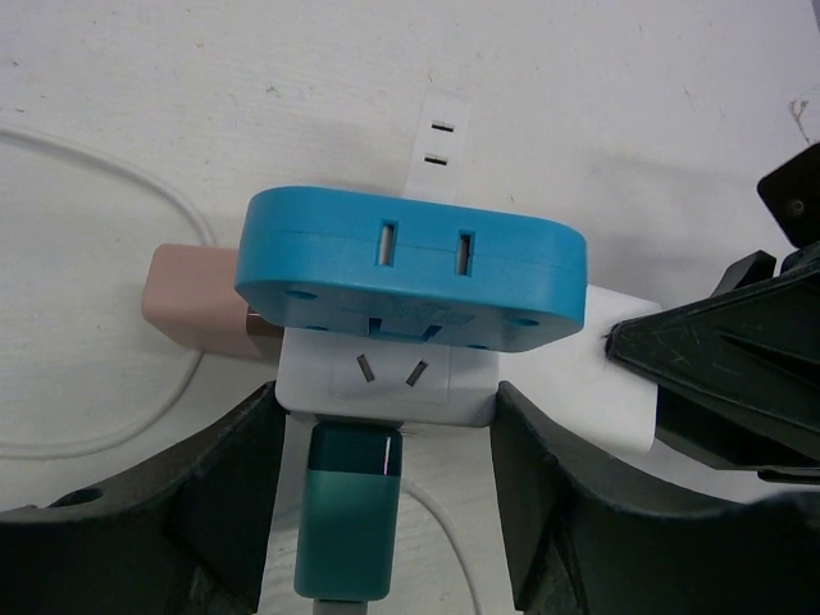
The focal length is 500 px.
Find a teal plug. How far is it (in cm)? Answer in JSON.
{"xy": [354, 461], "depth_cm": 13.3}
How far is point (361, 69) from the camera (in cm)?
24.1
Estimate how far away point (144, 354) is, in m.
0.175
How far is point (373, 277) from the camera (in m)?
0.087
